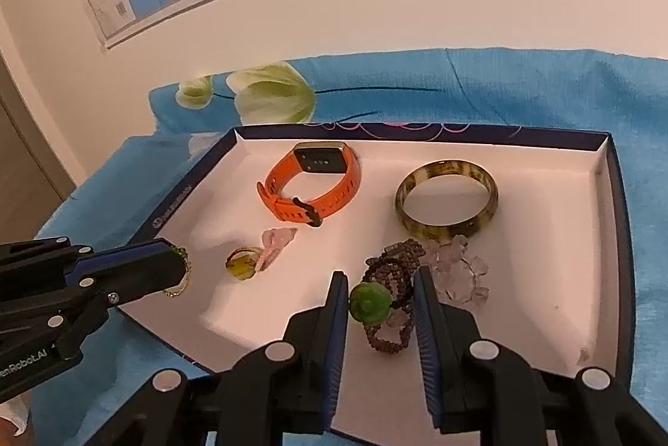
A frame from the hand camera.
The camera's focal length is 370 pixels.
[request] need width of the orange watch
Tell me briefly.
[reply] For the orange watch, the width is 6.8 cm.
[request] Camera distance of the tray? Tell me briefly.
[reply] The depth of the tray is 17.9 cm.
[request] In the actual world, the tray at 555,245 is how far from the orange watch at 314,155? Use a full sentence.
[reply] The actual distance between the tray at 555,245 and the orange watch at 314,155 is close to 17.2 cm.
[request] What's the camera depth reading for the orange watch? Tell me briefly.
[reply] The orange watch is at a depth of 26.3 cm.
